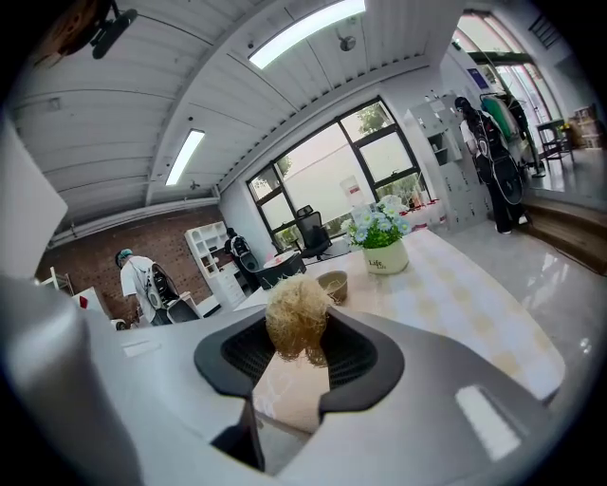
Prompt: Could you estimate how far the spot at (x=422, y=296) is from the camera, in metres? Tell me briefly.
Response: The depth is 0.22 m.

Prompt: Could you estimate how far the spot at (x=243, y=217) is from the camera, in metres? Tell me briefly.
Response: The depth is 3.53 m.

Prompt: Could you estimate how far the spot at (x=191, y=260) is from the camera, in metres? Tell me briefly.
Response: The depth is 2.76 m.

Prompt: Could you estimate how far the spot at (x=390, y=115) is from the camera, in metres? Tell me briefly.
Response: The depth is 1.87 m.

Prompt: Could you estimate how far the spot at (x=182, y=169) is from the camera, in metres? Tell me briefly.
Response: The depth is 1.68 m.

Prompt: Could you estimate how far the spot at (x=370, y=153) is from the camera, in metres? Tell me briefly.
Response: The depth is 2.27 m.

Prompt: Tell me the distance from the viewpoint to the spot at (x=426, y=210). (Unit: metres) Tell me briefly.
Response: The spot at (x=426, y=210) sits about 1.77 m away.

